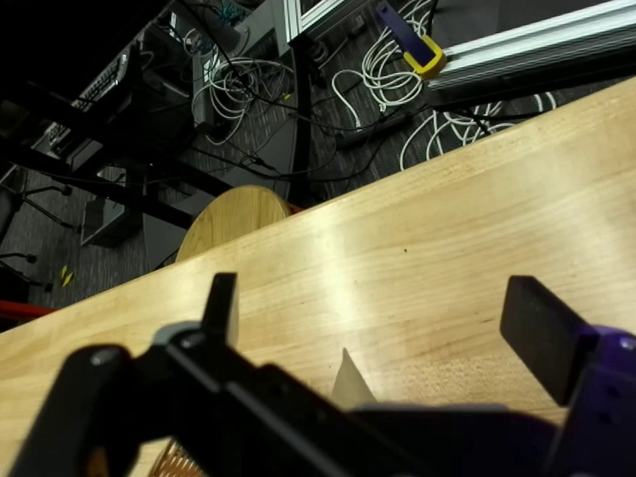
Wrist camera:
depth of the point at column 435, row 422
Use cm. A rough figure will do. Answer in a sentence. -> The point at column 435, row 422 lies at roughly 9 cm from the camera.
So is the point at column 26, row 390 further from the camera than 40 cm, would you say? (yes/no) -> yes
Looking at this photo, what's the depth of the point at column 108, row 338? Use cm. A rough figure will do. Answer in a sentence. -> The range from the camera to the point at column 108, row 338 is 50 cm.
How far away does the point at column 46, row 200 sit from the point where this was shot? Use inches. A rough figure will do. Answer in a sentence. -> The camera is separated from the point at column 46, row 200 by 121 in.
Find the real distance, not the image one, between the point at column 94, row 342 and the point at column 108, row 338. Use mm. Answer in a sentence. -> The segment joining the point at column 94, row 342 and the point at column 108, row 338 has a length of 28 mm.
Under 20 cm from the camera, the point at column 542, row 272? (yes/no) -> no
